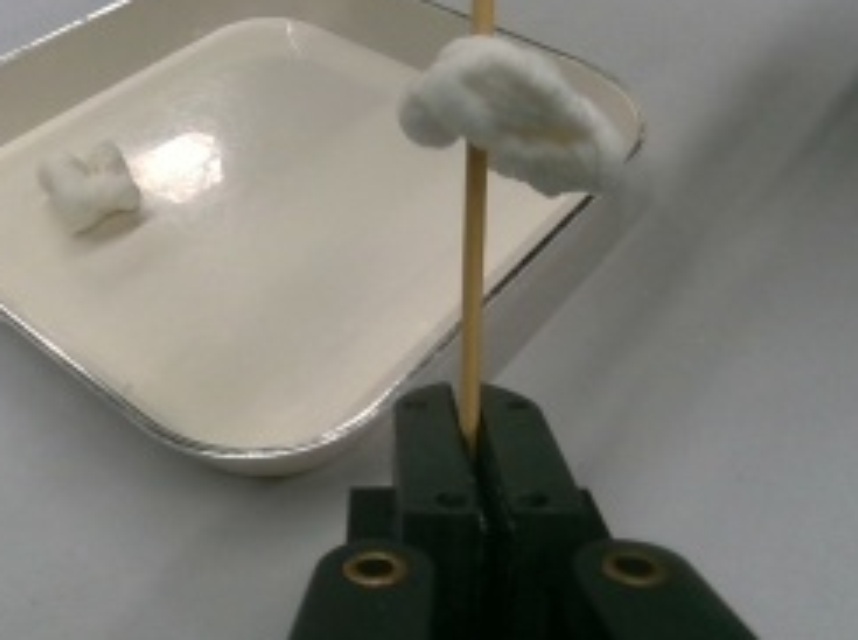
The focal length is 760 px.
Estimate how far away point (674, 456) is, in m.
0.150
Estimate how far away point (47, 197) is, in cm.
19.2
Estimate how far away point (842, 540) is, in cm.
14.0
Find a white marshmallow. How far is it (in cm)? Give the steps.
Pixel: (89, 183)
Edges: (50, 200), (128, 169)
Size in the image = √((128 − 50)² + (200 − 169)²) = 84 px
True size ≈ 2.0 cm
Distance = focal length × true size / size in the image = 760 × 2.0 / 84 = 18.1 cm
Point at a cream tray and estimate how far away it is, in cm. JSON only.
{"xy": [243, 309], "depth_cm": 17.0}
